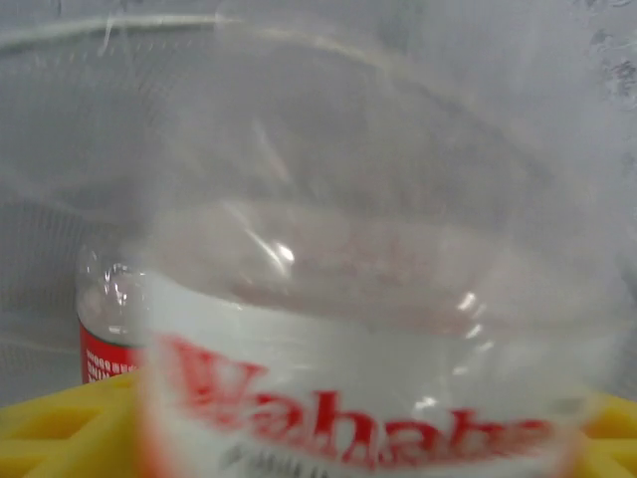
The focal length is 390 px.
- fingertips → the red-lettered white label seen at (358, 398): 5 cm
